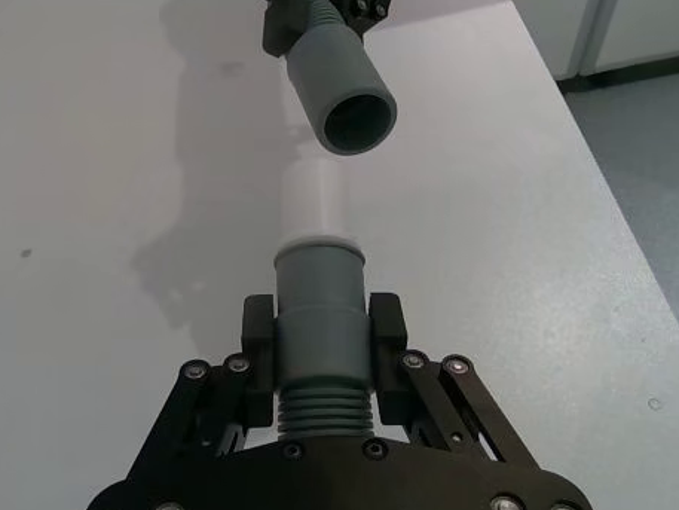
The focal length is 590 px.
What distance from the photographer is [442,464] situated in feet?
0.381

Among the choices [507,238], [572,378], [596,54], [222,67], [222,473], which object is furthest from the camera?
[596,54]

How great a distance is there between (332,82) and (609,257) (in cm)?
17.6

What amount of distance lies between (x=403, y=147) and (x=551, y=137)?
0.274 ft

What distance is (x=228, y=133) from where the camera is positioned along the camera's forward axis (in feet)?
1.132

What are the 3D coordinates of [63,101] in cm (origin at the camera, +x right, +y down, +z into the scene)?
(-17.9, -9.9, 36.6)

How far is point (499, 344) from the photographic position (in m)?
0.262

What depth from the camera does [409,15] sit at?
403mm

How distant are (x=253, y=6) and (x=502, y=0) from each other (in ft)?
0.578

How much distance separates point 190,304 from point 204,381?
5.14 inches

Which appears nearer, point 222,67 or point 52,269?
point 52,269

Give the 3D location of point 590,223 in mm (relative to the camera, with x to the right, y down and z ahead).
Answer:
(126, -16, 301)

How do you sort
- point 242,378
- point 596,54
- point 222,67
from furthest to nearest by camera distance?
1. point 596,54
2. point 222,67
3. point 242,378

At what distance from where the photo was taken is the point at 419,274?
0.935 ft

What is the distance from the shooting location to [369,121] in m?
0.204

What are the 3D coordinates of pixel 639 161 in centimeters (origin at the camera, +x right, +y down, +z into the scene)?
(60.0, -18.8, 120.5)

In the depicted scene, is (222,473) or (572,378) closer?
(222,473)

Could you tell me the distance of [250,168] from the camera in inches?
12.88

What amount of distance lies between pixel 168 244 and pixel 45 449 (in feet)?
0.368

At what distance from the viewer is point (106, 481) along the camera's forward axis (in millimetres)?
218

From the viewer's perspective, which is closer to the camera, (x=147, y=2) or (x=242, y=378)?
(x=242, y=378)

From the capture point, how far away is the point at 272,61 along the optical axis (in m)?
0.382

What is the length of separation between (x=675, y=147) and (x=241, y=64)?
3.705ft
